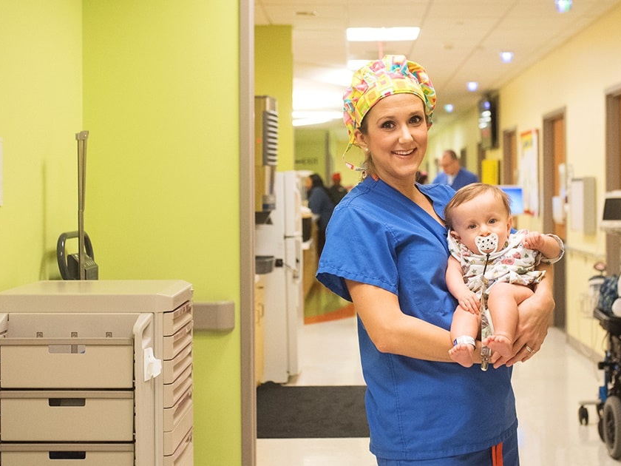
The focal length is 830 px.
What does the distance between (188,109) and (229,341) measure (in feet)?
3.06

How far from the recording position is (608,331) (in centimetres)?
456

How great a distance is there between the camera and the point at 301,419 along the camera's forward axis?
5.11m

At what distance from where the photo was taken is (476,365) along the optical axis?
5.64ft

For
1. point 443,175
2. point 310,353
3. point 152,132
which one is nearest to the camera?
point 152,132

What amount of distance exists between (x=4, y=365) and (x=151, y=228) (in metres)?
1.05

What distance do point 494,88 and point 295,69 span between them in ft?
10.6

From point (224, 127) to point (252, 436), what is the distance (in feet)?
4.05

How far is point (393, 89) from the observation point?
1.72 meters

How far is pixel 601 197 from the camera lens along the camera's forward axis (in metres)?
6.92

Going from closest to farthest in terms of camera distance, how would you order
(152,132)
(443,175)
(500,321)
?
(500,321), (152,132), (443,175)

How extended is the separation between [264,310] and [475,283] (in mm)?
4273

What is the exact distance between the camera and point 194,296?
3.28m

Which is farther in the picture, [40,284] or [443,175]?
[443,175]

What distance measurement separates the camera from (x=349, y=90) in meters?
1.80

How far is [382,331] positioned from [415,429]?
9.4 inches

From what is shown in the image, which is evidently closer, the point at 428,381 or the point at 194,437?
the point at 428,381

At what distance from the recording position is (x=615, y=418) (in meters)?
4.35

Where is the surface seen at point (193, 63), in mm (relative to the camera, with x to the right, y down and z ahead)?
(-463, -670, 3279)

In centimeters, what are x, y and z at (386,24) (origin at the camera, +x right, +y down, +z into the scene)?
(65, -180, 719)

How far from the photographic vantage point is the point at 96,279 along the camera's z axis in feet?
9.77

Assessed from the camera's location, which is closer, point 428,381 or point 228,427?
point 428,381

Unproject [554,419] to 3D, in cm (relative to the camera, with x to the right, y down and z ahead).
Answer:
(149, 114, 510)
